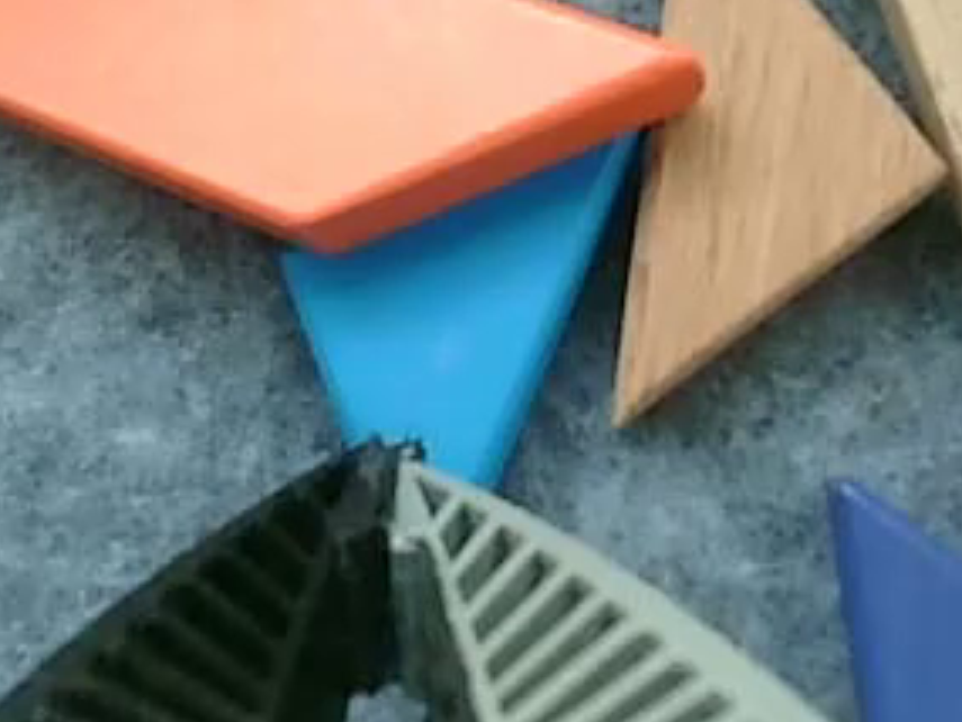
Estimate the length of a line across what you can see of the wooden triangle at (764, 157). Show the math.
Physical span ≈ 2.2 cm
Edges: (653, 143), (941, 180)
Span in pixels = √((941 - 653)² + (180 - 143)²) = 290 px
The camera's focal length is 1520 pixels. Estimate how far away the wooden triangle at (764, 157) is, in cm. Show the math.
Depth = focal length · physical span / span in pixels = 1520 · 2.2 / 290 = 11.5 cm
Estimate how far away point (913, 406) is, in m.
0.127
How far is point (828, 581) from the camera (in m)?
0.127
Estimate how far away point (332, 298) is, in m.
0.125
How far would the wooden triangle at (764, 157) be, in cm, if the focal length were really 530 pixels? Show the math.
Depth = focal length · physical span / span in pixels = 530 · 2.2 / 290 = 4.0 cm
